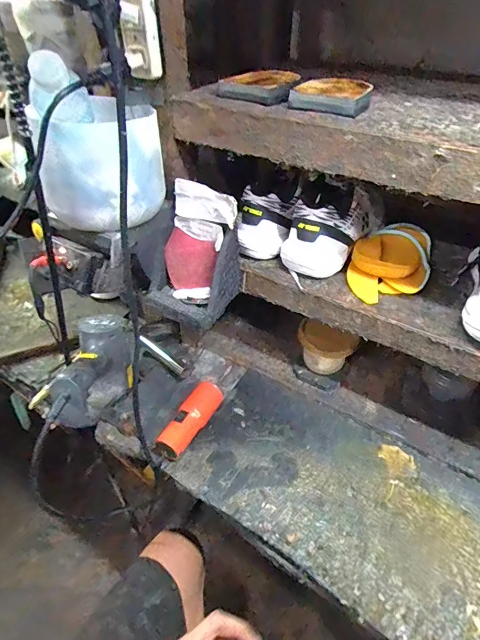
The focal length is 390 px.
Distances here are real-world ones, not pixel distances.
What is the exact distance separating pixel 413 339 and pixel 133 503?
3.077 feet

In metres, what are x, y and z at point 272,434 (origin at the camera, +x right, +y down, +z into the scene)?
(0.050, 0.175, 0.590)

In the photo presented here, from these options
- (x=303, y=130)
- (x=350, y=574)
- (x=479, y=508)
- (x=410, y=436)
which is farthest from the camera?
(x=410, y=436)

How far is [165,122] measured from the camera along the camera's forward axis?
476 mm

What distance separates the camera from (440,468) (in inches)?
21.44

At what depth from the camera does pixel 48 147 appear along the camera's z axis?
0.387m

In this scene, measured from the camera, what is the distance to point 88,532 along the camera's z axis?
105.6cm

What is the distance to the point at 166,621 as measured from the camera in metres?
0.534

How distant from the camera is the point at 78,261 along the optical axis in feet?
1.588

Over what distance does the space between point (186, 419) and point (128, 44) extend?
46.8cm

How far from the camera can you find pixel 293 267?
534 millimetres

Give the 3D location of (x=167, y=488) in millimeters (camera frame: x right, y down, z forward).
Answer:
(-205, 477, 1096)

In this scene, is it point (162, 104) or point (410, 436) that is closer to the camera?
point (162, 104)

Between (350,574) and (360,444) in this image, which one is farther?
(360,444)

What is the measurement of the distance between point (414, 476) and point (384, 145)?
43.5cm

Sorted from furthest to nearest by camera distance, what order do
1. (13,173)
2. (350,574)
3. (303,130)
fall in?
(13,173), (350,574), (303,130)

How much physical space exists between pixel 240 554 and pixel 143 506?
0.964ft

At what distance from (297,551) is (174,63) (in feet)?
1.917

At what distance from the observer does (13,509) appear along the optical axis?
1.191m

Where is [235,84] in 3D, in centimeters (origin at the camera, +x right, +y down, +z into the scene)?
(-0.6, -27.2, 44.9)

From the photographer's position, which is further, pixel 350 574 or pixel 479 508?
pixel 479 508

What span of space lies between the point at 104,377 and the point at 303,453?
334 millimetres

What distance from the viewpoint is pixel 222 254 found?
1.678ft
